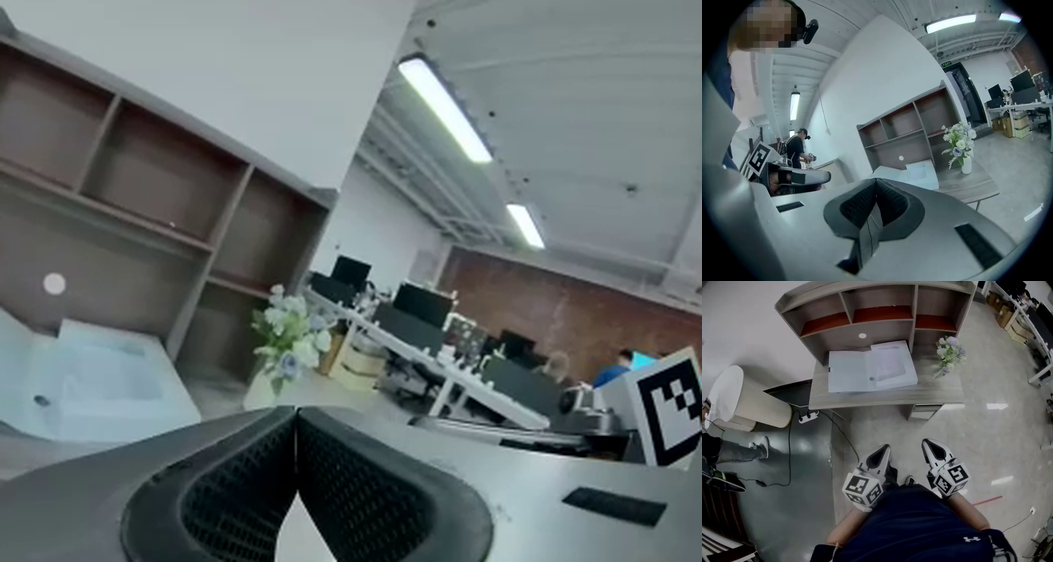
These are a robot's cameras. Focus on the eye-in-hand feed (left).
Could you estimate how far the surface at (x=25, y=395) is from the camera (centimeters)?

It's 31.0 cm away.

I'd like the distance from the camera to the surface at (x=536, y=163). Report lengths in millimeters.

I'd say 2890 mm.

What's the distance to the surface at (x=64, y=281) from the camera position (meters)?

The depth is 0.509 m.

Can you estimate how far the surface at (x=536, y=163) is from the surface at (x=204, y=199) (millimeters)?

Straight line: 3347 mm.

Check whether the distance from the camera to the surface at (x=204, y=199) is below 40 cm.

Nope

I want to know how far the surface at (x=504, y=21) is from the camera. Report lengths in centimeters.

I'd estimate 149.6 cm.

